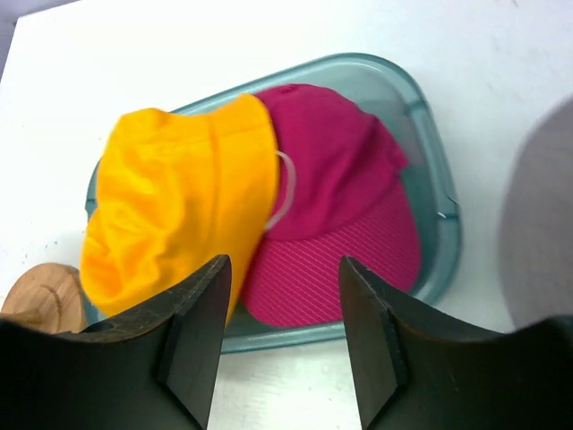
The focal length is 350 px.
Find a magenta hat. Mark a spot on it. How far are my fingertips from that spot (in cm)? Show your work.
Where the fingertips would meet: pixel (277, 258), depth ~ 14.9 cm
Magenta hat: pixel (349, 210), depth ~ 28.7 cm
Ahead = object depth - fingertip depth = 28.7 - 14.9 = 13.8 cm
Right of the fingertips ~ 5.6 cm
Down from the fingertips ~ -2.2 cm
Straight-line distance = sqrt(ahead**2 + right**2 + down**2) = sqrt(13.8**2 + 5.6**2 + (-2.2)**2) = 15.1 cm
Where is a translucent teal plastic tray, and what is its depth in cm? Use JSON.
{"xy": [367, 80], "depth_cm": 31.4}
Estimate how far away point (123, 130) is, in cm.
29.3
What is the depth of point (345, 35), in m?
0.427
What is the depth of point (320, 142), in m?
0.280
